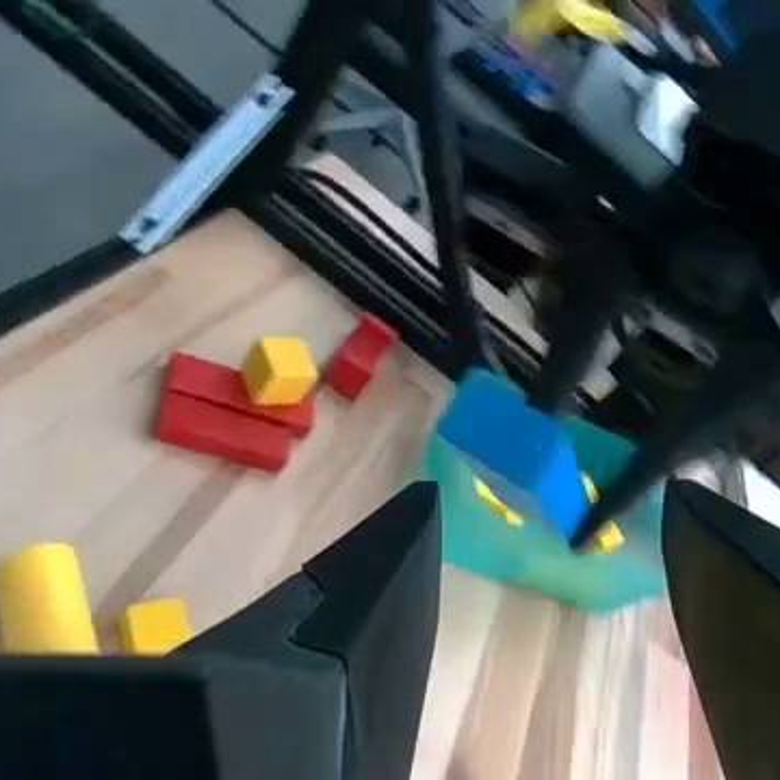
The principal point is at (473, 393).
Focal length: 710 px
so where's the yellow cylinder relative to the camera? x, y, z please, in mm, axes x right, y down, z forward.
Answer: [-173, 78, 275]
